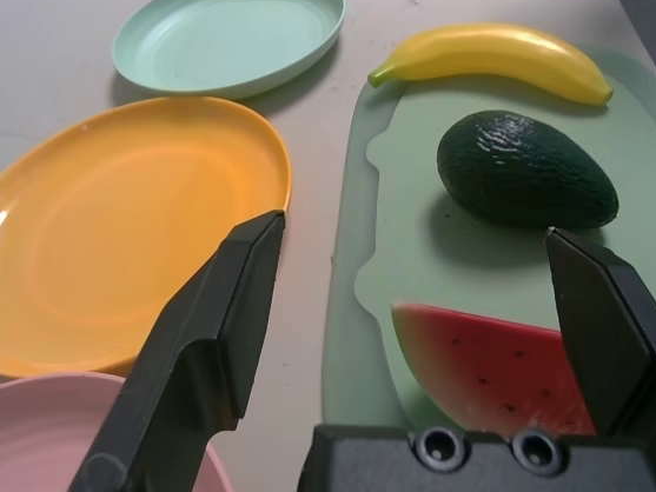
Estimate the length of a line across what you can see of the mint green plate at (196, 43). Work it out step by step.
Actual size ≈ 19.7 cm
Opposite edges: (114, 64), (344, 6)
Apparent size = √((344 - 114)² + (64 - 6)²) = 237 px
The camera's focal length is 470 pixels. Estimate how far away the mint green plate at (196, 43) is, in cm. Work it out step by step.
Depth = focal length · actual size / apparent size = 470 · 19.7 / 237 = 39.1 cm
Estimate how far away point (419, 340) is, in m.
0.156
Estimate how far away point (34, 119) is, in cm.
38.3
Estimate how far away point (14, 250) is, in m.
0.286
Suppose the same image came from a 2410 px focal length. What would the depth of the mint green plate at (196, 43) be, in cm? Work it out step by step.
Depth = focal length · actual size / apparent size = 2410 · 19.7 / 237 = 200.3 cm
